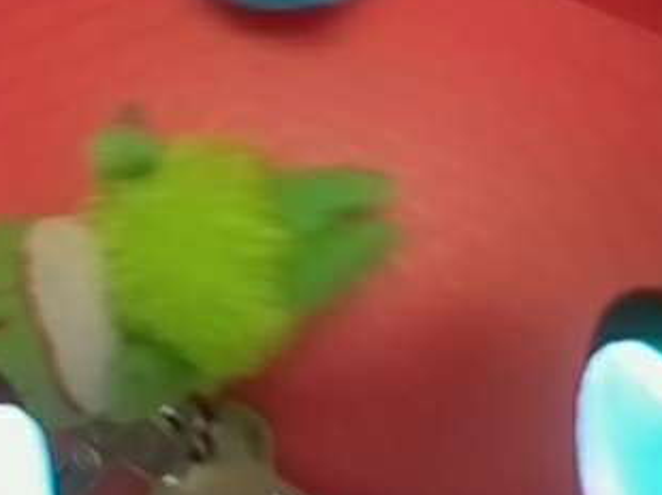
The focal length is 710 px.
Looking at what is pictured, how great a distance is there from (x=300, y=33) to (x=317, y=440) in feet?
0.269

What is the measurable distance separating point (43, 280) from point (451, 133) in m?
0.086

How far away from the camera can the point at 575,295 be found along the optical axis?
14.5cm

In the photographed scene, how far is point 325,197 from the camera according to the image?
13.9 centimetres

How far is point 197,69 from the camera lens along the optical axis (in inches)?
5.65

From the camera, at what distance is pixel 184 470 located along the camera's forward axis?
13.9 cm

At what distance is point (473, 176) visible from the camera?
0.144 meters

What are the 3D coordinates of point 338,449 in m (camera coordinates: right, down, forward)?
(0.001, 0.039, 0.143)

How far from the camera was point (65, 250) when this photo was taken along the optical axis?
135mm

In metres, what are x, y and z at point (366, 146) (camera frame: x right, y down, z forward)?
(0.007, -0.020, 0.143)

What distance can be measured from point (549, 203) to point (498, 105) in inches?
0.89

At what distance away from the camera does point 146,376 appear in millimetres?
134

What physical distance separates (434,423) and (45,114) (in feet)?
0.332

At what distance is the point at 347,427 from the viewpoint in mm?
143

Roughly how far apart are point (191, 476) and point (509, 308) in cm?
7.0

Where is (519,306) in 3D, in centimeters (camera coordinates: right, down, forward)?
(3.8, 1.2, 14.4)

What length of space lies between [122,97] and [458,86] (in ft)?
0.229

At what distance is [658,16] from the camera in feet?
0.464
